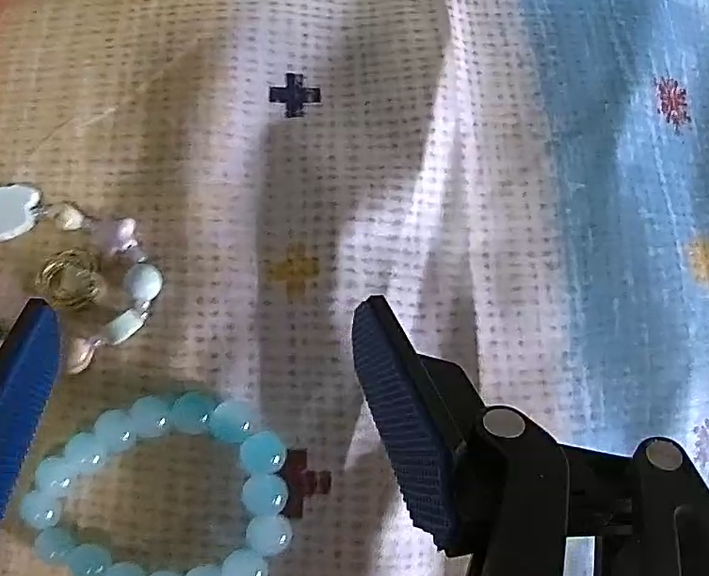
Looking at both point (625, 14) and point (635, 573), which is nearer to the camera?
point (635, 573)

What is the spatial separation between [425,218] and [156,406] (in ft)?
0.29

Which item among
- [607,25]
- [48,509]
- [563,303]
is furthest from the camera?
[607,25]

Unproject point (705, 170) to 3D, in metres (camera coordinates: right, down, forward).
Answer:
(0.128, -0.033, 0.177)

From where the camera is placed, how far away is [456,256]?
0.16 meters

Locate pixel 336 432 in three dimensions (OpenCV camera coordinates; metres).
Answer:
(-0.003, 0.037, 0.147)

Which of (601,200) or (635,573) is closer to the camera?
(635,573)

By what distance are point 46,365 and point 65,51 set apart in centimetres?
12.3

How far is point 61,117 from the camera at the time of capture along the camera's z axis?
16.1cm

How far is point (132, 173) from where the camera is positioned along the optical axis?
0.524ft

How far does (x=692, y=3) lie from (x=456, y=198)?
14.9cm

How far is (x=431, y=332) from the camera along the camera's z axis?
15.6 cm

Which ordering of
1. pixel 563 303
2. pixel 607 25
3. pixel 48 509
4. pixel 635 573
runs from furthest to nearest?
pixel 607 25 → pixel 563 303 → pixel 48 509 → pixel 635 573

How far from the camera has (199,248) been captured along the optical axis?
156 millimetres

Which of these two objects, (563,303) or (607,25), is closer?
(563,303)

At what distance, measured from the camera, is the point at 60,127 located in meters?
0.16

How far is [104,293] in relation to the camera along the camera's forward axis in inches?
5.93

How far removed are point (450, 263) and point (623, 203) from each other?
0.06m

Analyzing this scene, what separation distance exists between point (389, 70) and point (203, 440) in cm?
12.2

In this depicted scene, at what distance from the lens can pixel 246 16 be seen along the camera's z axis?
174 mm

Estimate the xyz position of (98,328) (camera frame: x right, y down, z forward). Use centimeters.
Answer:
(-6.9, 1.3, 14.8)

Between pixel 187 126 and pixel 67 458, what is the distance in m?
0.10

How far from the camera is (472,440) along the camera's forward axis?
0.282 feet
